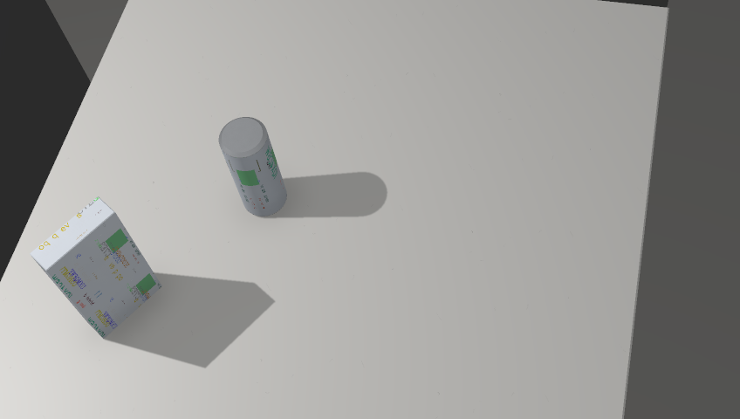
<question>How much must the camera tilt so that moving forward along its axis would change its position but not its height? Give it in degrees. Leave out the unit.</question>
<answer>59</answer>
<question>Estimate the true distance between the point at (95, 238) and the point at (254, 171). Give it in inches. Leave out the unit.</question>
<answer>7.4</answer>
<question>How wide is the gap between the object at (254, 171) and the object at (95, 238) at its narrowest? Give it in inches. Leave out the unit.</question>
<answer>5.2</answer>
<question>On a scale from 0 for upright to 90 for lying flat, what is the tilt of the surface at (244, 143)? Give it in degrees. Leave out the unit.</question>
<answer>90</answer>
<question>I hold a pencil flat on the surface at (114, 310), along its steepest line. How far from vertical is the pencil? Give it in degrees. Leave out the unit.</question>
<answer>0</answer>
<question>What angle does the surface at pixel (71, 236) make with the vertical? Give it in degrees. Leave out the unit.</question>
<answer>90</answer>
